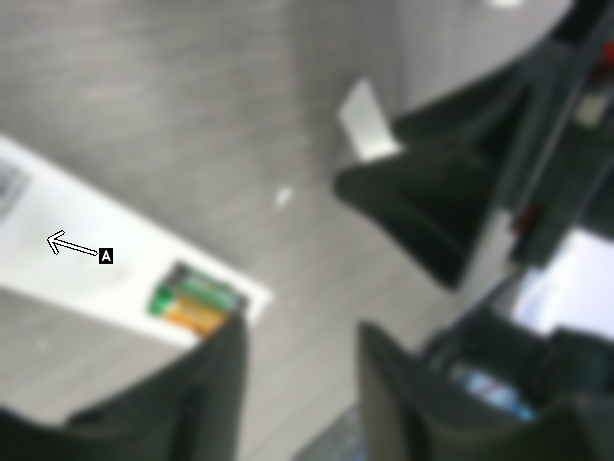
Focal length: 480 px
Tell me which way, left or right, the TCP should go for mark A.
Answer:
left
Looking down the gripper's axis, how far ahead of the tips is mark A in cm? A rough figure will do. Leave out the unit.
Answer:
1
